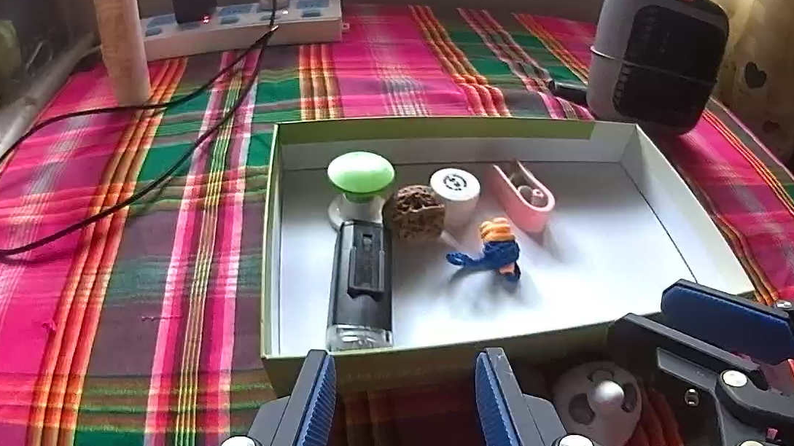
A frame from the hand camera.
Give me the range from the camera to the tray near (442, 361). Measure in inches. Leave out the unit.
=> 6.4
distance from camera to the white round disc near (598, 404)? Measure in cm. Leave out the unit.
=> 15.8
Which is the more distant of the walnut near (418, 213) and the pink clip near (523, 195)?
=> pink clip
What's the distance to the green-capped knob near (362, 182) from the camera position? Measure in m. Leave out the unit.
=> 0.215
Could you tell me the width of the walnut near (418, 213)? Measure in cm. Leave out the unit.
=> 2.6
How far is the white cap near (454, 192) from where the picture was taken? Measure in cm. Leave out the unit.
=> 23.4
